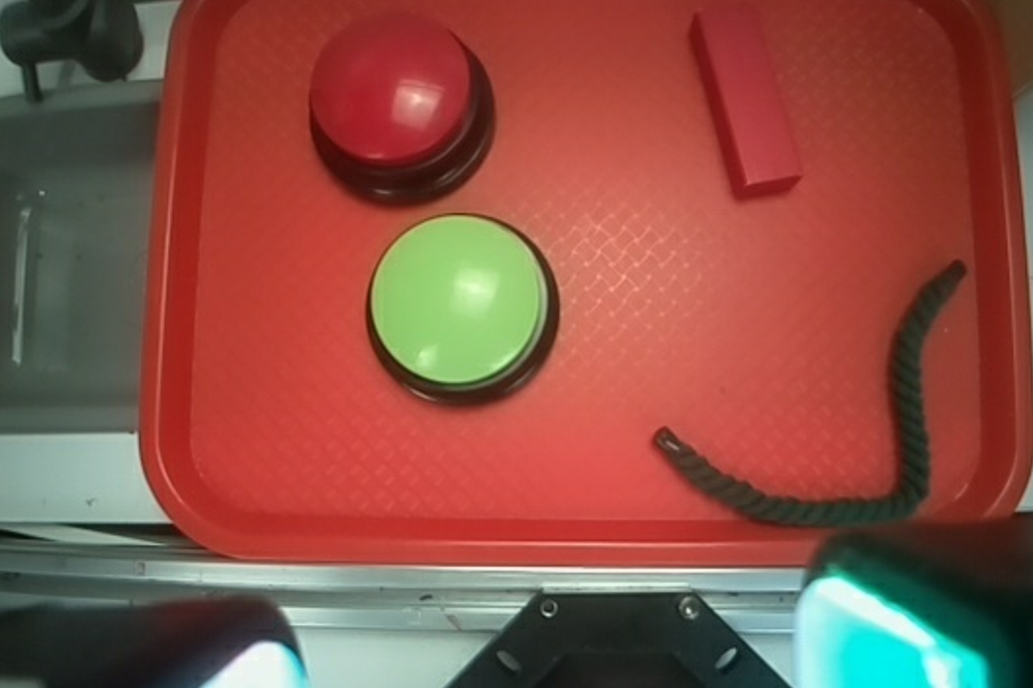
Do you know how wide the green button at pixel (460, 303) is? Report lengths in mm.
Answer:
I'd put it at 74 mm.
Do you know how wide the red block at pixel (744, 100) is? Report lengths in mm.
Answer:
I'd put it at 33 mm.
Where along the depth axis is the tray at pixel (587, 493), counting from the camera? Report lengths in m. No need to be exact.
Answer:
Its depth is about 0.30 m.
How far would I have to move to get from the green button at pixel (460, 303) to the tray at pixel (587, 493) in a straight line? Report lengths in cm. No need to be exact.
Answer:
Looks like 10 cm.
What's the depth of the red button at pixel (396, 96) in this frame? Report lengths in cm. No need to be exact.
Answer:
Depth: 28 cm.
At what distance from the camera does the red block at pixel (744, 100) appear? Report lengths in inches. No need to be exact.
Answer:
12 in or so.
